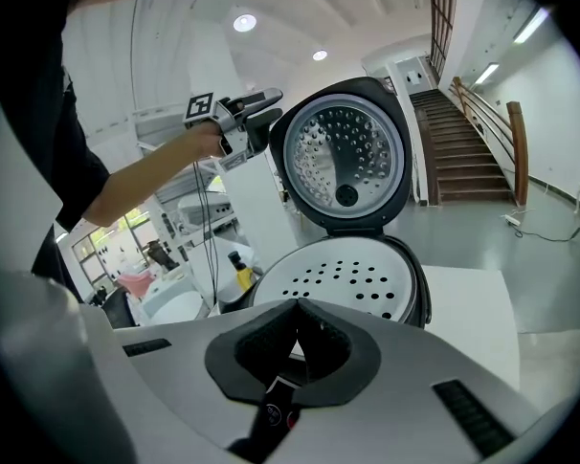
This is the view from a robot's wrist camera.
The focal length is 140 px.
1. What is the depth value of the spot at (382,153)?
19.1 centimetres.
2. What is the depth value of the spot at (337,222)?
30.0 centimetres.
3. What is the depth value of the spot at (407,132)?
14.7 centimetres.
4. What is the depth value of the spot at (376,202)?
23.9 centimetres.
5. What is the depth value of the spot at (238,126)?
22.3 centimetres.
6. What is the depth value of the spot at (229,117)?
19.4 centimetres.
